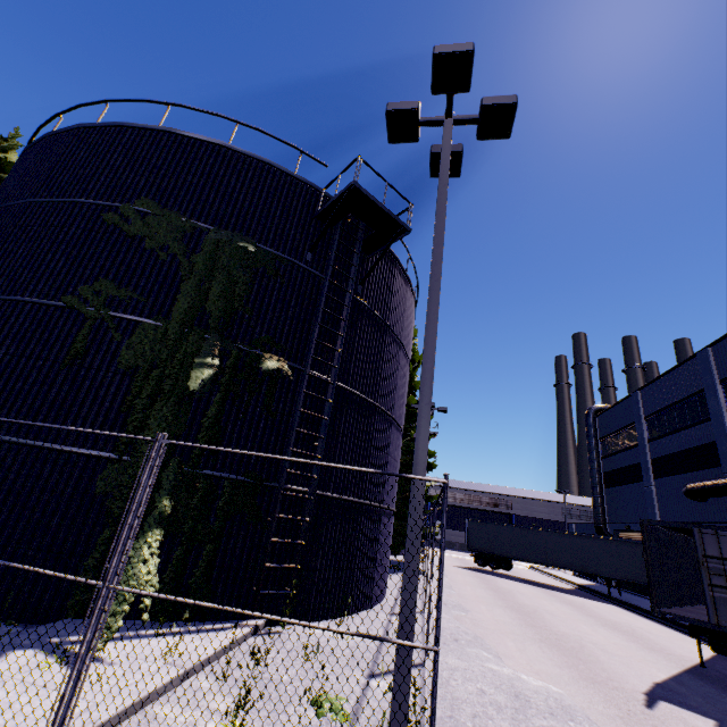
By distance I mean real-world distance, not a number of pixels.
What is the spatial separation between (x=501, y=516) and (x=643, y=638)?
1841 inches

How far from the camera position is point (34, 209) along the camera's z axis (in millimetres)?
9773

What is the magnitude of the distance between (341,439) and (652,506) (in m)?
28.1

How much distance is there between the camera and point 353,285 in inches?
452

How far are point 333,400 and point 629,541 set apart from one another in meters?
24.2

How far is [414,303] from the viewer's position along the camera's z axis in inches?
666

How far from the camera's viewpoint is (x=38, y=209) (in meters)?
9.76

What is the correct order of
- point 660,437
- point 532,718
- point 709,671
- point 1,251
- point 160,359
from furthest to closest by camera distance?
1. point 660,437
2. point 709,671
3. point 1,251
4. point 160,359
5. point 532,718

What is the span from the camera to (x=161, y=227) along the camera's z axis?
9516 millimetres

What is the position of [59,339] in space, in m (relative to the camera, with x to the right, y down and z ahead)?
(-6.81, -0.55, 8.14)

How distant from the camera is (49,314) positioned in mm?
8375

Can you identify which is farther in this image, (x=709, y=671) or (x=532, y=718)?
(x=709, y=671)

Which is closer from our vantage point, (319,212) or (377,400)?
(319,212)

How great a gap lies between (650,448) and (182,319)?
33.1m

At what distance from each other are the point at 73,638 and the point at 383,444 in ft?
28.8

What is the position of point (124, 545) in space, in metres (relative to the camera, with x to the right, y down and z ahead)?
(-2.68, 2.04, 4.07)

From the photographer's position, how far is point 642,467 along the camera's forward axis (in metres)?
28.1

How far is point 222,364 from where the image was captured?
8930 mm

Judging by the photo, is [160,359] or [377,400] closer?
[160,359]

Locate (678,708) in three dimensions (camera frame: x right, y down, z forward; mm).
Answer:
(6517, 7128, 7516)

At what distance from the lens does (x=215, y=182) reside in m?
10.5

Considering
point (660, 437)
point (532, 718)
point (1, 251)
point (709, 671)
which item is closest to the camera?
point (532, 718)

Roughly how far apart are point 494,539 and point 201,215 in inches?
1214
